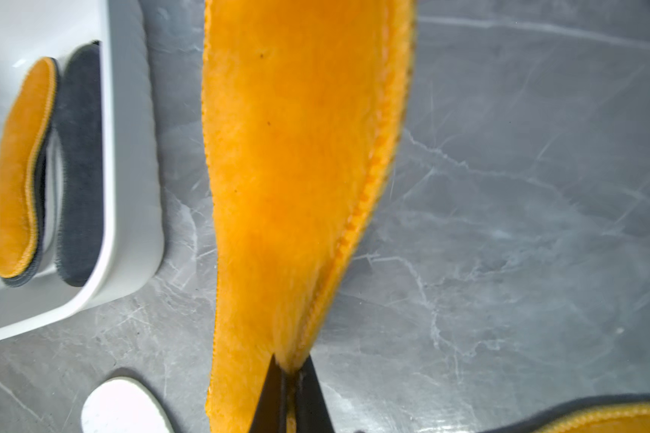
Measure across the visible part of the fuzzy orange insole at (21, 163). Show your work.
Physical span ≈ 22.9 cm
Edges: (8, 278), (33, 65)
Span in pixels = √((33 − 8)² + (278 − 65)²) = 214 px
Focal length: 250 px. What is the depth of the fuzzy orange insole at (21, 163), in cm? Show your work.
Depth = focal length × physical span / span in pixels = 250 × 22.9 / 214 = 26.8 cm
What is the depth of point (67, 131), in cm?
26.3
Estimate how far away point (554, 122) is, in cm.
18.0
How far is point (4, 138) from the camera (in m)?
0.276
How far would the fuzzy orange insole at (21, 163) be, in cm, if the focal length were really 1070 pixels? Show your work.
Depth = focal length × physical span / span in pixels = 1070 × 22.9 / 214 = 114.5 cm
